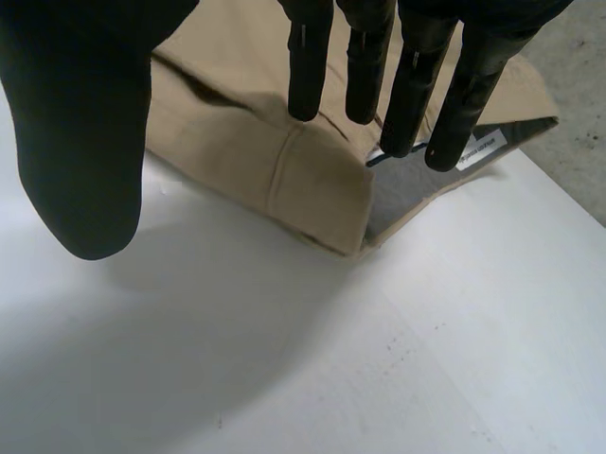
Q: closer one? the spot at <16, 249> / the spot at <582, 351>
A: the spot at <16, 249>
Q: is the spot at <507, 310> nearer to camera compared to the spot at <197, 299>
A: no
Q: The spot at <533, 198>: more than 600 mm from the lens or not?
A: no
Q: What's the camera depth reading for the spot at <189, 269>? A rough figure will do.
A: approx. 136 mm
